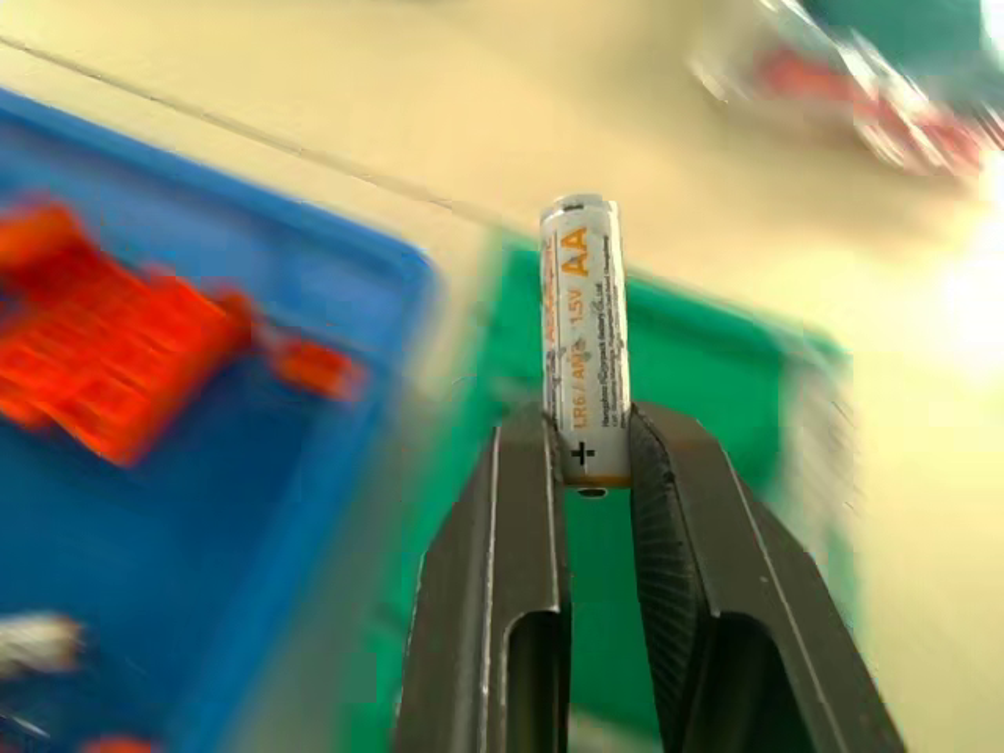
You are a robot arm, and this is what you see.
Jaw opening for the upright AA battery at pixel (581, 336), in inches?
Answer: 0.5in
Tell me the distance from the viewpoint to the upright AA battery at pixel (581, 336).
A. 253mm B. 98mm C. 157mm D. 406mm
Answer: B.
